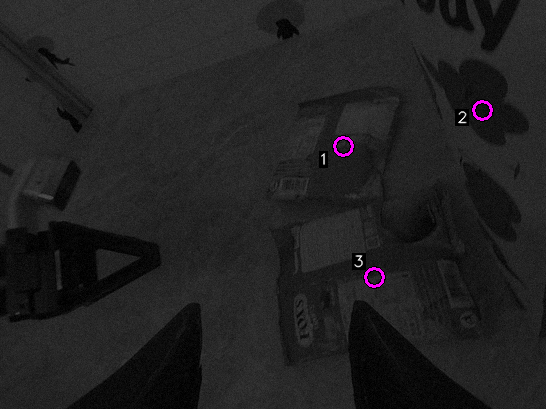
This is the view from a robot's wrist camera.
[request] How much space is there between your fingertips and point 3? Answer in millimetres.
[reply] ~209 mm
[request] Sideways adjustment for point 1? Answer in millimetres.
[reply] 72 mm right
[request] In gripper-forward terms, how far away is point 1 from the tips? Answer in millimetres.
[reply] ~287 mm
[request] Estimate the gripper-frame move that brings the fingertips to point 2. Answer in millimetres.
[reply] 75 mm right, then 44 mm up, then 58 mm forward
